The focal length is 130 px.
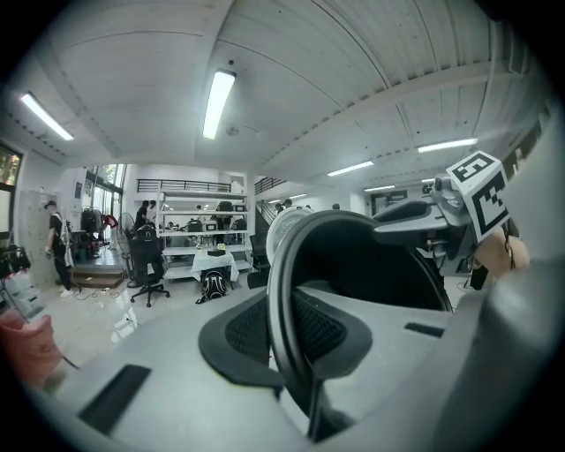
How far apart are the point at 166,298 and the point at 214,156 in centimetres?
323.6

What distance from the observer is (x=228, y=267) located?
7.269 feet

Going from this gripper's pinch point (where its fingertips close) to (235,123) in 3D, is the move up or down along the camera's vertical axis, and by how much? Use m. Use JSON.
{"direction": "up", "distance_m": 1.763}

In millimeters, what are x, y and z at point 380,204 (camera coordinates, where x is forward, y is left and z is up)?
(4952, -4271, 814)

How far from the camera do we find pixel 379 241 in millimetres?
155

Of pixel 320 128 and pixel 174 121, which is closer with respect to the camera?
pixel 174 121

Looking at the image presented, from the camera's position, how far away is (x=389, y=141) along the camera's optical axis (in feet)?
7.026

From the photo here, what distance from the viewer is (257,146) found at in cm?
272.1

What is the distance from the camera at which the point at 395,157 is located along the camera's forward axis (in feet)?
9.000

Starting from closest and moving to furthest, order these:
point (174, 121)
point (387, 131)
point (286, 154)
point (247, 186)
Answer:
point (174, 121) < point (387, 131) < point (286, 154) < point (247, 186)

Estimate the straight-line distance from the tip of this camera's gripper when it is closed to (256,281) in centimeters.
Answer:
173.5

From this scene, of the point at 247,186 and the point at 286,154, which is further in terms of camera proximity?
the point at 247,186

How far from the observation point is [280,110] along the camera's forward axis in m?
1.685

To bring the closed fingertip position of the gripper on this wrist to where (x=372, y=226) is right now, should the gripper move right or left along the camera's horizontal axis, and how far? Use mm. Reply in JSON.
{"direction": "right", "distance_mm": 113}

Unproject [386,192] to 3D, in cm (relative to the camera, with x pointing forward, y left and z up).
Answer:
(480.1, -453.8, 135.0)

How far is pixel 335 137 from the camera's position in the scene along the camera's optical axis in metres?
2.303

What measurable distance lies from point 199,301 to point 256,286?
106.3cm

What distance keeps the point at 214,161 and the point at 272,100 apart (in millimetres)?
2291

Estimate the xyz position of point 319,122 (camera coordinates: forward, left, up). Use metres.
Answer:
(1.939, -0.659, 1.757)

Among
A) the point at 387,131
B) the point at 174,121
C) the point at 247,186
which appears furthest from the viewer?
the point at 247,186

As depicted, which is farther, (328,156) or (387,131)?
(328,156)

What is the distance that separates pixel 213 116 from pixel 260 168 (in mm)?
2510

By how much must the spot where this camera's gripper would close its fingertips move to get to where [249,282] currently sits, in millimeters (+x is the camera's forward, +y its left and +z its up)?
(1542, 429, -729)

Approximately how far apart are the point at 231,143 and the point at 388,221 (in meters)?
3.134

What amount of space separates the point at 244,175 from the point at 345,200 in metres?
3.846

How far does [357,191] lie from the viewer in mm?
4964

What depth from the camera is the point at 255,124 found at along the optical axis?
1.969 meters
